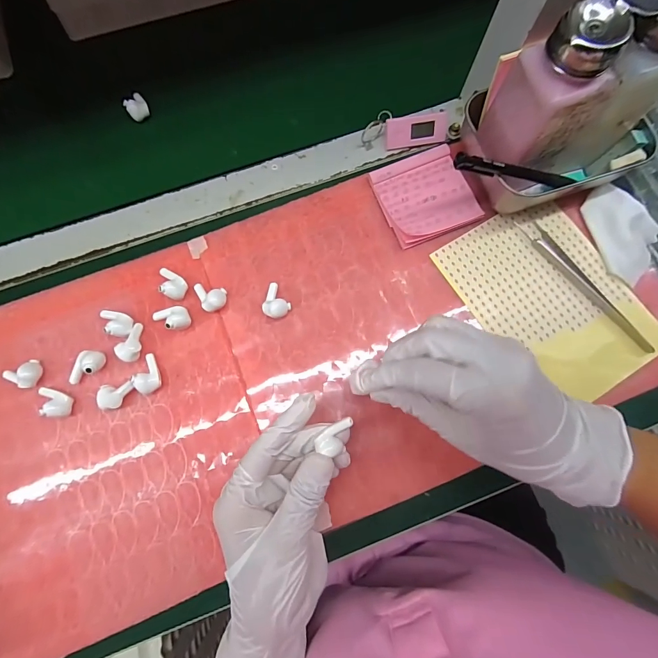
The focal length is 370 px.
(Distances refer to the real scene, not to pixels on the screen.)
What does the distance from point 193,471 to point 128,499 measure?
5.0 centimetres

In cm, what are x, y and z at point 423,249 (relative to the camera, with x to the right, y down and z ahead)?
(8.1, -6.8, 31.4)

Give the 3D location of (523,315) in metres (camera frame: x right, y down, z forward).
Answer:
(0.160, -0.011, 0.301)

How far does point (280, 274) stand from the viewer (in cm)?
31.1

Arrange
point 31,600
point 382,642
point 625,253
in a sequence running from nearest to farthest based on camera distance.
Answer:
point 382,642
point 31,600
point 625,253

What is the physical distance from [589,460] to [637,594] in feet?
1.207

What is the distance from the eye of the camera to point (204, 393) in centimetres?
28.8

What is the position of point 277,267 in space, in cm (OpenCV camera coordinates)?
(-4.4, -5.3, 31.3)

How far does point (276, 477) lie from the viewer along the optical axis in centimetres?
24.6

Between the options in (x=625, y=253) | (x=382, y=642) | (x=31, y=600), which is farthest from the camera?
(x=625, y=253)

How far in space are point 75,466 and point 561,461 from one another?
1.072 ft

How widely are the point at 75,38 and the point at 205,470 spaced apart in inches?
17.58

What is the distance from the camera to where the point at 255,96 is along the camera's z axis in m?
0.362

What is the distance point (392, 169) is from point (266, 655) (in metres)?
0.360

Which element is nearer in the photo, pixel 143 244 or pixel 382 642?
pixel 382 642

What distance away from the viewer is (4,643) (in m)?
0.255

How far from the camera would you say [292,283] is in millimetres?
309

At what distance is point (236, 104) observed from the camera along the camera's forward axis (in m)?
0.360

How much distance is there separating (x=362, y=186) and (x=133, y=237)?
0.210 m

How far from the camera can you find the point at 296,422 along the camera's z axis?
235mm

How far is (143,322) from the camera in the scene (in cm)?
30.0

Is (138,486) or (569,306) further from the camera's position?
(569,306)
